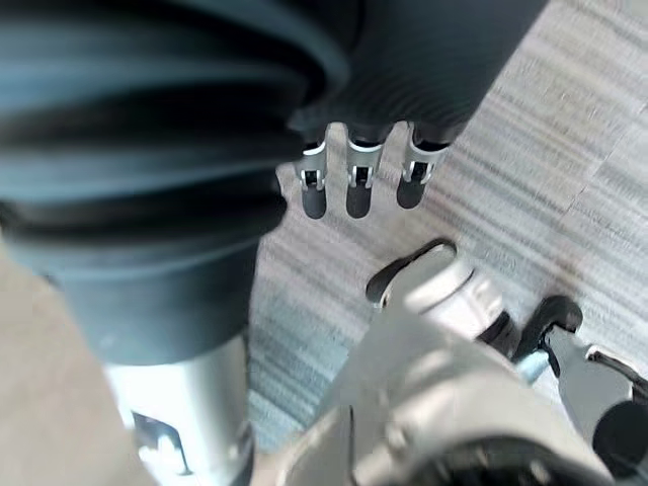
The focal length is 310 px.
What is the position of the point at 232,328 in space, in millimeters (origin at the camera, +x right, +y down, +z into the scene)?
(-20, 18, 74)

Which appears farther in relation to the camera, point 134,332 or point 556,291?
point 556,291

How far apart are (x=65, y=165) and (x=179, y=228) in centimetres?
1.8

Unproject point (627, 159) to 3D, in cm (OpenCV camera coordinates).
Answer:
(51.0, -15.7, 49.3)

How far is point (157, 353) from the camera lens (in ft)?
0.22

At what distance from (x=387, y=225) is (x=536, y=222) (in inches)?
9.85

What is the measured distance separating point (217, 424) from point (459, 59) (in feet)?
0.38

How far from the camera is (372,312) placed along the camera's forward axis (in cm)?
57.6

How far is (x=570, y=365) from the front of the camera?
0.41 meters

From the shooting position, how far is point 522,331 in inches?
21.53

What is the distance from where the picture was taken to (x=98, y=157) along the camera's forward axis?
4.4 centimetres

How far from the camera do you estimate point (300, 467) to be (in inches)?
6.69

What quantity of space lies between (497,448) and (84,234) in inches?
6.21

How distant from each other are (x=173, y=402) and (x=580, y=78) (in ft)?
2.33

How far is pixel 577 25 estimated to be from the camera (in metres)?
0.49

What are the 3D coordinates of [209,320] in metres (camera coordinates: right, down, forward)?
(-0.024, 0.015, 0.068)

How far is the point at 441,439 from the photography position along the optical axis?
134 mm

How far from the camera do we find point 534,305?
0.54m

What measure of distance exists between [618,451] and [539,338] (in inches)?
10.36

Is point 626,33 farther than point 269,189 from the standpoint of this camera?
Yes

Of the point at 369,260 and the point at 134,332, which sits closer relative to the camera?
the point at 134,332
